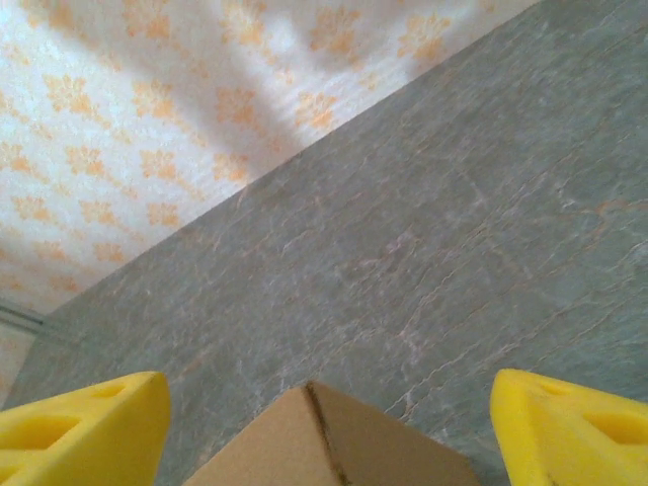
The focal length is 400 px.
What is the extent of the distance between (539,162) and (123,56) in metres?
0.423

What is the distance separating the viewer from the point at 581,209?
0.847 ft

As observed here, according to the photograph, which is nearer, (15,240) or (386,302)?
(386,302)

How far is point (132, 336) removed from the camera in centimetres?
52.8

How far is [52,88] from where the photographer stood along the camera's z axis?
44.3 cm

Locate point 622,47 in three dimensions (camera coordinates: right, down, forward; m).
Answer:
(0.230, -0.151, 0.307)

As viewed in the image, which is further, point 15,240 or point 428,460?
point 15,240

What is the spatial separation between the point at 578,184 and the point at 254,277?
0.311 meters

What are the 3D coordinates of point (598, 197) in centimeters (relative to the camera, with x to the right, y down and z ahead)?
(17.6, -2.7, 25.5)

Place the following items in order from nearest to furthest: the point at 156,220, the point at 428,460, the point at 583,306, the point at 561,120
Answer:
the point at 428,460 < the point at 583,306 < the point at 561,120 < the point at 156,220

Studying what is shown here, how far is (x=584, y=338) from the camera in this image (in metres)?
0.219

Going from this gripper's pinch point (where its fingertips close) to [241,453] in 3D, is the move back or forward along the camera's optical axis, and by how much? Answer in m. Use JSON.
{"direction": "forward", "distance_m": 0.047}

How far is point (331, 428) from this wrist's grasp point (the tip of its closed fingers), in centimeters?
4.3

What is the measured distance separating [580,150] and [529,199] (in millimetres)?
50

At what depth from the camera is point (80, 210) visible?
58.2 cm

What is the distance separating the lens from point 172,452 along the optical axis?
0.365 metres

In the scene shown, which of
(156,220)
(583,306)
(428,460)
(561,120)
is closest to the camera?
(428,460)

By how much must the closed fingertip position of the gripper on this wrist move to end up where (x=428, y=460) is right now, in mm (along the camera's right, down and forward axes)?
(45, 64, 83)

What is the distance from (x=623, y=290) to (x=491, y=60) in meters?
0.268

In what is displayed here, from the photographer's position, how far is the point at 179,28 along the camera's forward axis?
1.324ft

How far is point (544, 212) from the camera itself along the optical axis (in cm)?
27.3

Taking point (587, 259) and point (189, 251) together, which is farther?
point (189, 251)

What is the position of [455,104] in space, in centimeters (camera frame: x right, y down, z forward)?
(12.5, -13.3, 38.8)

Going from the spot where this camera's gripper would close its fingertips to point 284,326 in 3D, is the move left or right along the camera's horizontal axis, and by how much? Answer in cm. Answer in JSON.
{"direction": "left", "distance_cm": 4.1}

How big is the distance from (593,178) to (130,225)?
0.595 meters

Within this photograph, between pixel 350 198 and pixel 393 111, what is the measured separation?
0.391ft

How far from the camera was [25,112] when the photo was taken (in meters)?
0.464
